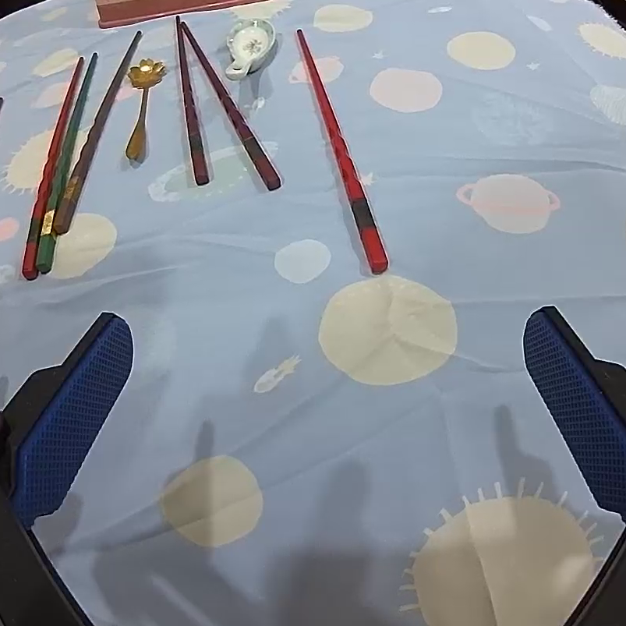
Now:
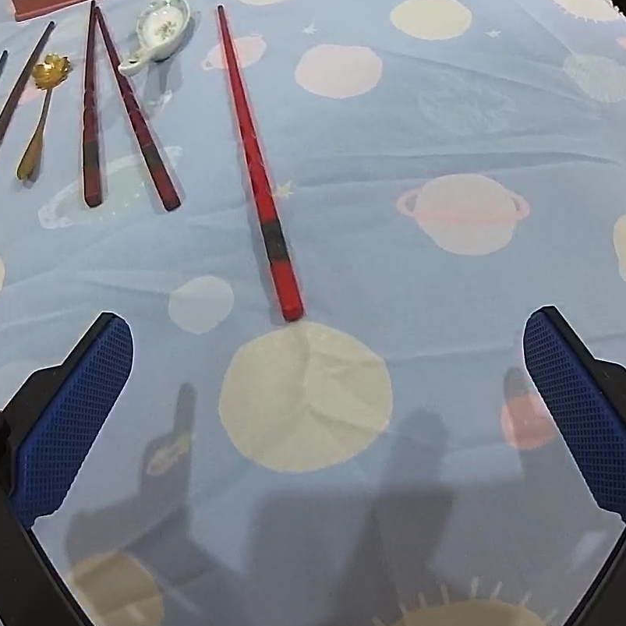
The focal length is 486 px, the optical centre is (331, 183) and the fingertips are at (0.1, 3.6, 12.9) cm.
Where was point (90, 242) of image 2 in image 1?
[199, 213]
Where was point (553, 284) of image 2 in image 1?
[578, 258]
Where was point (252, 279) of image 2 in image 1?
[345, 242]
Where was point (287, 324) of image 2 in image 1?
[374, 276]
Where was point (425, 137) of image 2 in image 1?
[478, 145]
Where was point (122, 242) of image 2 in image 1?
[229, 214]
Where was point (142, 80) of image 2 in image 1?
[235, 87]
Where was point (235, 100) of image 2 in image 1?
[321, 108]
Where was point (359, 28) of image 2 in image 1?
[421, 56]
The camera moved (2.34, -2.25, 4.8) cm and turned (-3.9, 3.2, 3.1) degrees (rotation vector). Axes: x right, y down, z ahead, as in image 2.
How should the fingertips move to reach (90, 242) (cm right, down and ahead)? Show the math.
Same point in image 1: (199, 213)
Lens distortion: too large to triangulate
Depth: about 18.7 cm
Right of the camera: about -10.2 cm
Down from the camera: about 2.5 cm
Offset = (right, down, depth) - fingertips = (-10.2, 2.5, 18.7) - (0.1, 3.6, 12.9) = (-10.3, -1.1, 5.8) cm
Is that point where the fingertips would close? no
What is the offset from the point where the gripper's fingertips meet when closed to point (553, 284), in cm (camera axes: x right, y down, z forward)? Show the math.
Same point in image 1: (578, 258)
Lens distortion: noticeable, but triangulation still works here
With the camera's turn undone = (578, 258) rotated by (3.9, -3.2, -3.1) degrees = (546, 211)
Shift in y = 211 - 284 = -73 px
Pixels from centre = 211 - 183 = 28 px
Depth = (focal length * move down - pixels from centre * move ahead) / shift = (486 * (-2.25) - 28 * 4.8) / (-73) = (-1093.5 - 134.4) / (-73) = -1227.9 / (-73) = 16.8 cm
Right of the camera: about 8.5 cm
Down from the camera: about 3.8 cm
Offset = (right, down, depth) - fingertips = (8.5, 3.8, 16.8) - (0.1, 3.6, 12.9) = (8.4, 0.2, 3.9) cm
Is that point where the fingertips would close? no
